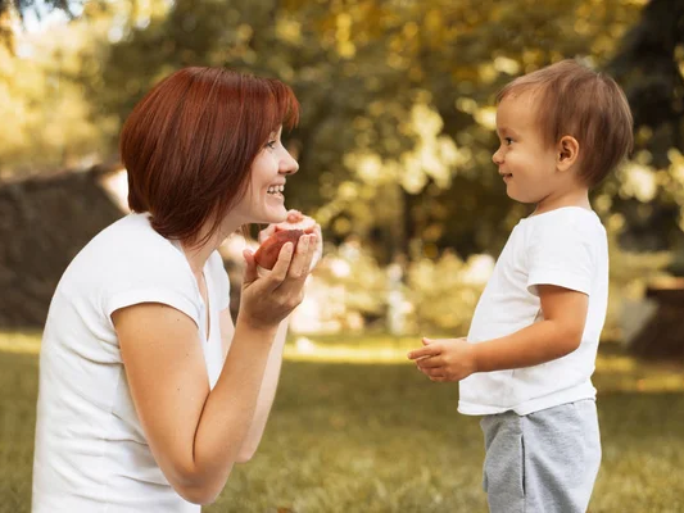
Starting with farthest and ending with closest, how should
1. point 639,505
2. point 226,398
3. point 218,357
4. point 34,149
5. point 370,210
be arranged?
point 34,149 > point 370,210 > point 639,505 > point 218,357 > point 226,398

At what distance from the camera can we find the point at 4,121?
3289cm

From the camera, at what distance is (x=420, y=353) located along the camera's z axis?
8.95 ft

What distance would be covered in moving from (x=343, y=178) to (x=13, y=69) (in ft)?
41.3

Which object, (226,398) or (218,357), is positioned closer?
(226,398)

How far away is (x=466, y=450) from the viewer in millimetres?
6881

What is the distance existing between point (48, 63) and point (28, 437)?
26780 mm

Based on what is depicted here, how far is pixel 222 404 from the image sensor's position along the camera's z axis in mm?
2166

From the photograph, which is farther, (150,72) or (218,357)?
(150,72)

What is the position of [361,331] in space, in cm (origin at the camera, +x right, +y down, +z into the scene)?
(31, 122, 1758)

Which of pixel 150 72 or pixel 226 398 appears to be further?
pixel 150 72

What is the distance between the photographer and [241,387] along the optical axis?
2.18 m

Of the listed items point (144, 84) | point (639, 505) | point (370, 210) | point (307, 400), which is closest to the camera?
point (639, 505)

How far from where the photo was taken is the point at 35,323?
14.7 metres

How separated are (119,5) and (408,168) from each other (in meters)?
5.78

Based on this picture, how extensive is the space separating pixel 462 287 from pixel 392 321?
1.42m

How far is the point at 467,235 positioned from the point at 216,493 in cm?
2397

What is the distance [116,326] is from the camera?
2.18 metres

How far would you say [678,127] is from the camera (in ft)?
27.1

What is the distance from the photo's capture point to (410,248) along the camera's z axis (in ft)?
74.3

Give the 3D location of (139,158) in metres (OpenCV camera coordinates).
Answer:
(-0.44, -0.21, 2.32)

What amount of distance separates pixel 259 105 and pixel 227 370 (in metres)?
0.58

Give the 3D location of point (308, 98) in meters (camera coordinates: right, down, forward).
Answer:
(-0.52, -2.49, 16.95)
